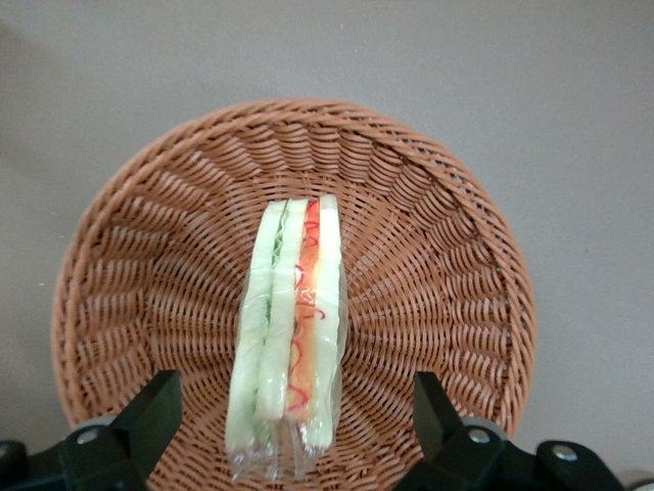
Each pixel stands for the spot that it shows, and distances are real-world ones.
Distance (pixel <496, 85>, pixel <430, 231>) - 0.12 m
pixel of the reddish-brown wicker basket - <450, 257>
